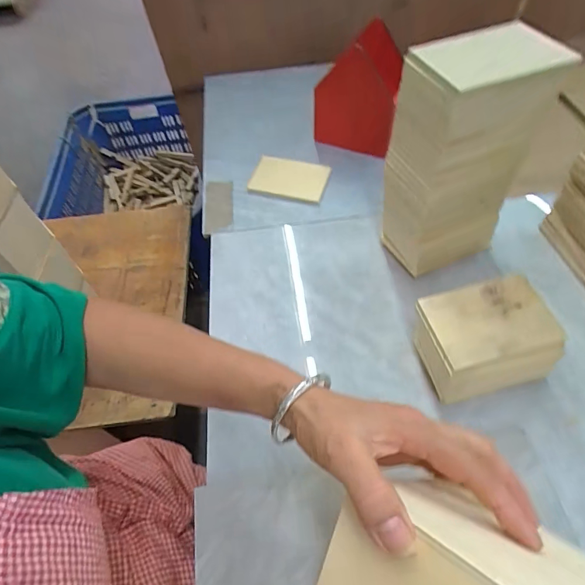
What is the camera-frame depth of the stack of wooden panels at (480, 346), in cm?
38.3
